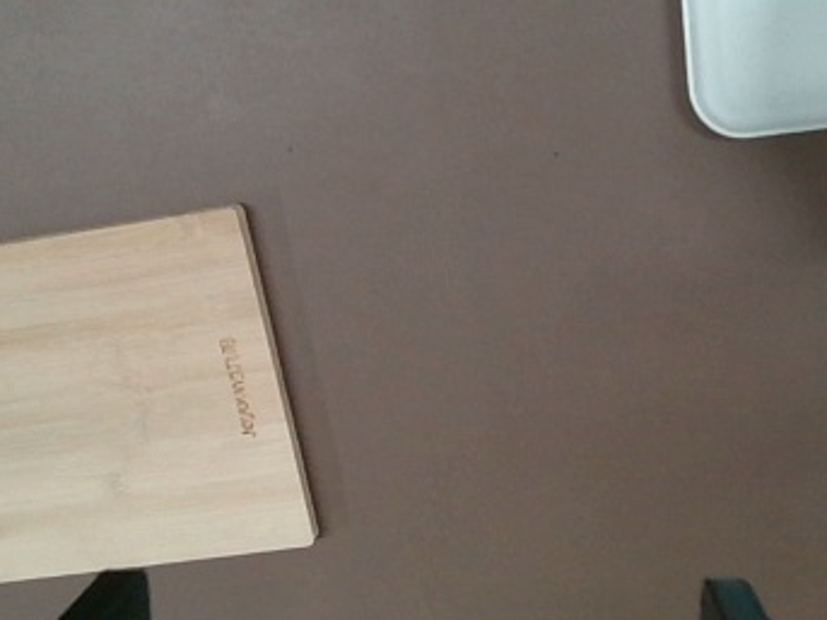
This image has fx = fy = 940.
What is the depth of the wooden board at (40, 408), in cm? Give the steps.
True size ≈ 23.7 cm
Endpoints: (14, 245), (67, 574)
Size in pixels = √((67 - 14)² + (574 - 245)²) = 333 px
Depth = focal length · true size / size in pixels = 940 · 23.7 / 333 = 66.9 cm
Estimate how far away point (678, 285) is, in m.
0.602
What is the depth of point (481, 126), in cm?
58.5
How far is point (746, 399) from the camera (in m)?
0.617
